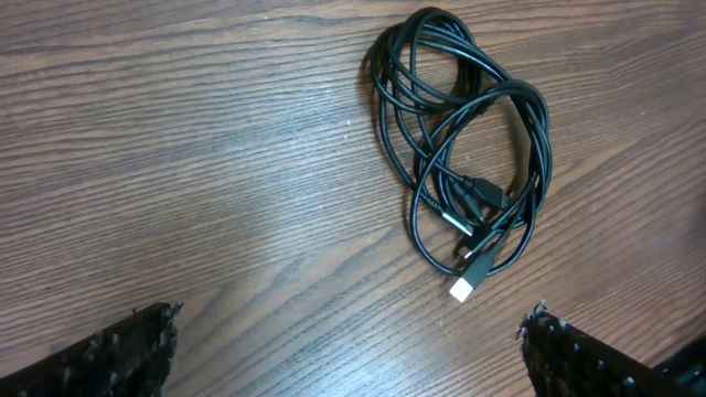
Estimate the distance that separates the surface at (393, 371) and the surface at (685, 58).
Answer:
approx 0.407 m
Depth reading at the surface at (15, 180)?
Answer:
Roughly 0.196 m from the viewpoint.
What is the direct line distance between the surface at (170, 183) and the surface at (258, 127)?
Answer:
Roughly 0.064 m.
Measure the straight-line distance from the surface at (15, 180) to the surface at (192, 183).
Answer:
Around 0.090 m.
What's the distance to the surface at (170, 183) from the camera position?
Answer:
The depth is 0.218 m.
